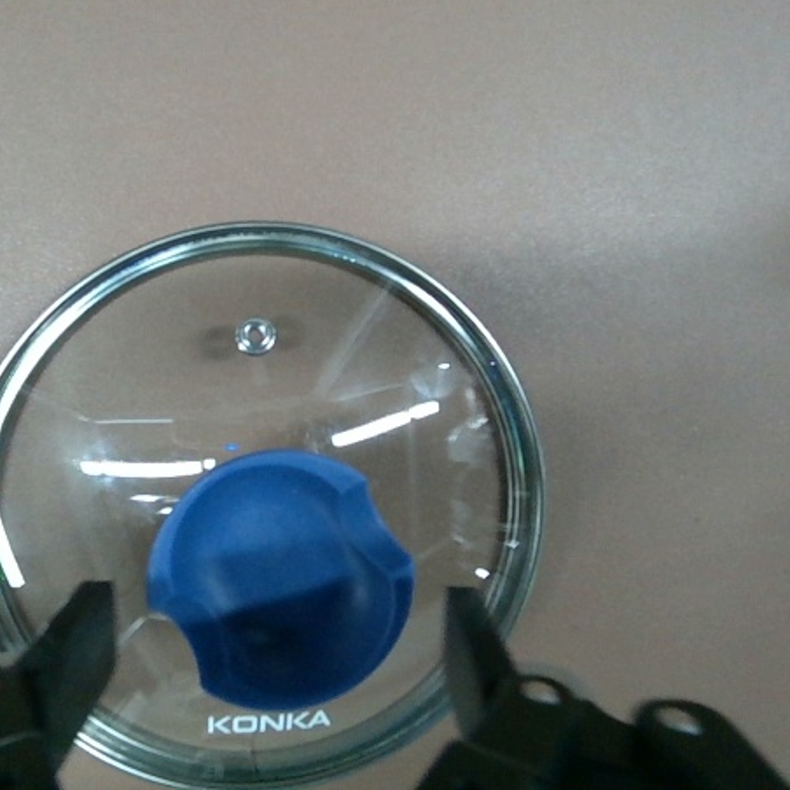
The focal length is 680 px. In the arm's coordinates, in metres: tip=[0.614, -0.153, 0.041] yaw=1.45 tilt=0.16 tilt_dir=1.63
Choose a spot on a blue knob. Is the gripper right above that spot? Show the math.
Blue knob: pixel (284, 547)
Spot straight below the gripper: (279, 634)
Error right in the image ≈ 0.000 m
Error up in the image ≈ 0.023 m
Image right, in the arm's axes = (cos(yaw), sin(yaw)) = (cos(1.45), sin(1.45)) = (0.121, 0.993)
Image up, in the arm's axes = (-sin(yaw), cos(yaw)) = (-0.993, 0.121)
Move = error right × image right + error up × image up = 0.000 × (0.121, 0.993) + 0.023 × (-0.993, 0.121) = (-0.023, 0.003) m
New position = tip + move = (0.614, -0.153) + (-0.023, 0.003) = (0.591, -0.150) m
Length of the move = √((-0.023)² + 0.003²) = 0.023 m
Lined up (within 0.02 m)? 0.023 ≥ 0.02, so no
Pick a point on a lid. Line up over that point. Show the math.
Lid: pixel (266, 390)
Spot straight below the gripper: (279, 634)
Error right in the image ≈ 0.001 m
Error up in the image ≈ 0.056 m
Image right, in the arm's axes = (cos(yaw), sin(yaw)) = (cos(1.45), sin(1.45)) = (0.121, 0.993)
Image up, in the arm's axes = (-sin(yaw), cos(yaw)) = (-0.993, 0.121)
Move = error right × image right + error up × image up = 0.001 × (0.121, 0.993) + 0.056 × (-0.993, 0.121) = (-0.055, 0.008) m
New position = tip + move = (0.614, -0.153) + (-0.055, 0.008) = (0.559, -0.145) m
Length of the move = √((-0.055)² + 0.008²) = 0.056 m
Already lined up (within 0.02 m)? 0.056 ≥ 0.02, so no
